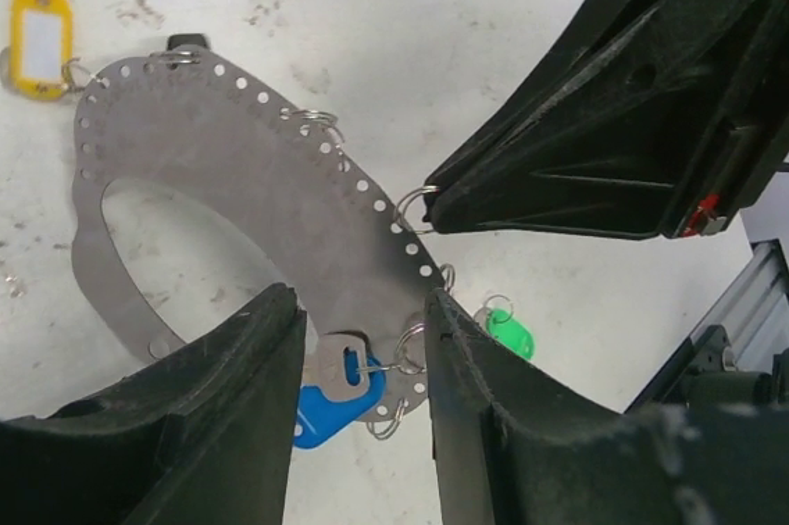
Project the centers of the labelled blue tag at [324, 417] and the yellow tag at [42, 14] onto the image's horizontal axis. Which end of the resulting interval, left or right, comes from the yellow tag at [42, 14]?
Left.

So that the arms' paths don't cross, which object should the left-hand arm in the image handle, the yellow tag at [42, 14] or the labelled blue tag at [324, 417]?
The yellow tag.

